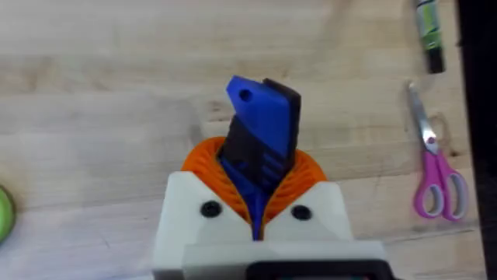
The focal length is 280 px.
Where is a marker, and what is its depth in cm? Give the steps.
Position in the image: (427, 31)
Opposite edges: (420, 37), (440, 35)
Size in the image = sqrt((440 - 420)**2 + (37 - 35)**2) = 20 px
Physical size ~ 2.9 cm
Depth = focal length * physical size / size in the image = 280 * 2.9 / 20 = 40.6 cm
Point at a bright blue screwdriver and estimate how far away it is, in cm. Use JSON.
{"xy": [262, 127], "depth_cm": 17.0}
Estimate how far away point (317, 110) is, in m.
0.393
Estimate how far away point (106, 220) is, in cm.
34.2
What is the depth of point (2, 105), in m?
0.337
